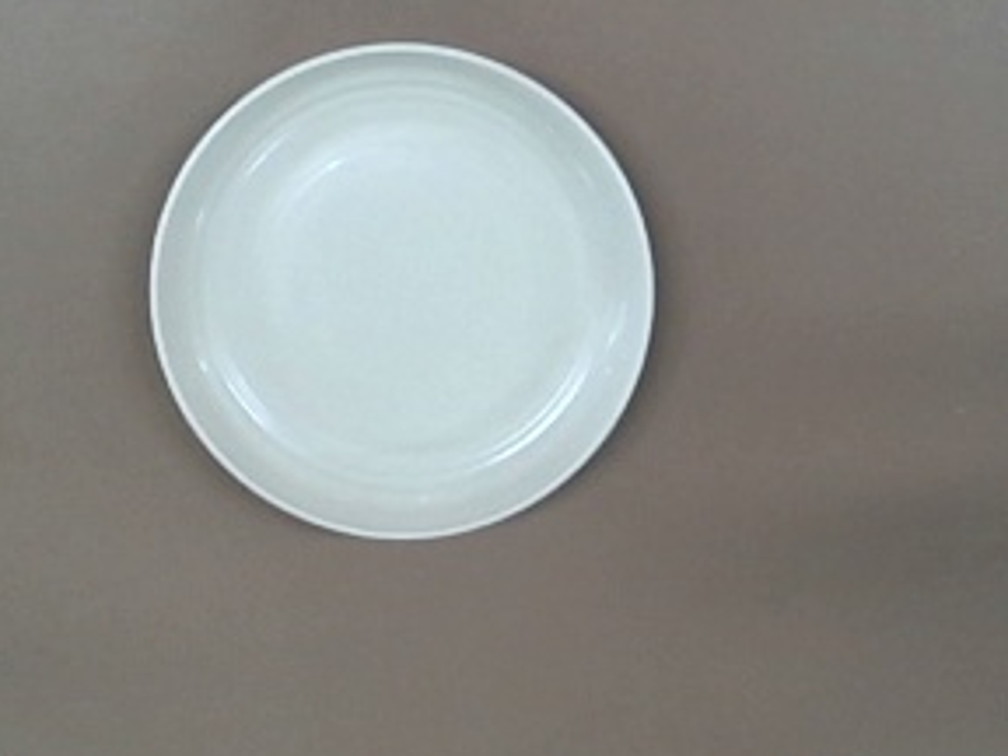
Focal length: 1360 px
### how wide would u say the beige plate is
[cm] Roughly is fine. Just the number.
20

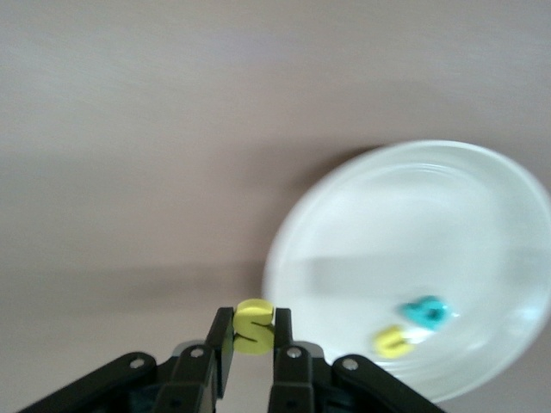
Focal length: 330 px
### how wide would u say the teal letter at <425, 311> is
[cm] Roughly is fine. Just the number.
3

